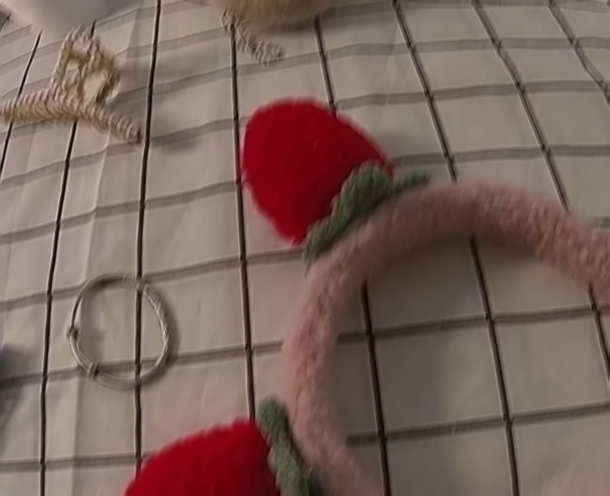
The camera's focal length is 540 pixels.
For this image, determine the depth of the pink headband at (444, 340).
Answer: Around 7.9 inches.
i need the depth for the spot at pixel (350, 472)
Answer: 6.1 inches.
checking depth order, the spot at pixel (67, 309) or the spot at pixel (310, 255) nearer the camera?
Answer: The spot at pixel (310, 255) is closer.
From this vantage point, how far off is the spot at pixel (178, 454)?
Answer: Maybe 6.6 inches.
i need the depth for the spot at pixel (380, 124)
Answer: About 10.0 inches from the camera.
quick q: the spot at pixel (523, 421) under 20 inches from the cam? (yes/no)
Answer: yes
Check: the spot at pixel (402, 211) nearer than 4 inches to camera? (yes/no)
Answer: no
